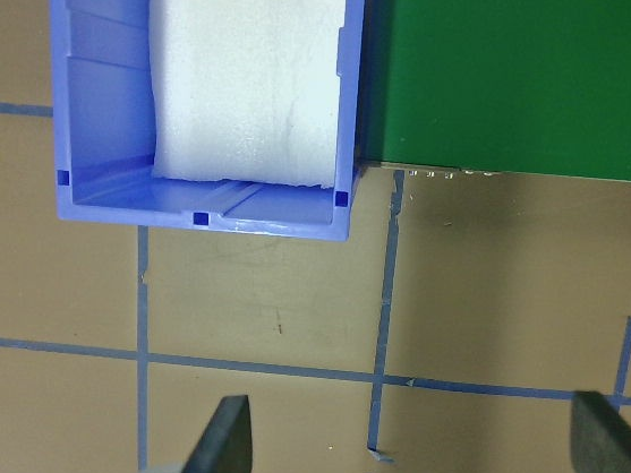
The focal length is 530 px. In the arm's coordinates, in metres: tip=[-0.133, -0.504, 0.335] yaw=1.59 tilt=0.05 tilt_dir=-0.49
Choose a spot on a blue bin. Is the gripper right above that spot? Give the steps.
Blue bin: pixel (96, 115)
Where the gripper would land: (390, 221)
Gap right in the image ≈ -0.212 m
Gap up in the image ≈ 0.099 m
Image right, in the arm's axes = (cos(yaw), sin(yaw)) = (cos(1.59), sin(1.59)) = (-0.019, 1.000)
Image up, in the arm's axes = (-sin(yaw), cos(yaw)) = (-1.000, -0.019)
Move = gap right · image right + gap up · image up = -0.212 · (-0.019, 1.000) + 0.099 · (-1.000, -0.019) = (-0.095, -0.214) m
New position = tip + move = (-0.133, -0.504) + (-0.095, -0.214) = (-0.228, -0.718) m
Length of the move = √((-0.095)² + (-0.214)²) = 0.234 m
Lined up (within 0.02 m)? 0.234 ≥ 0.02, so no
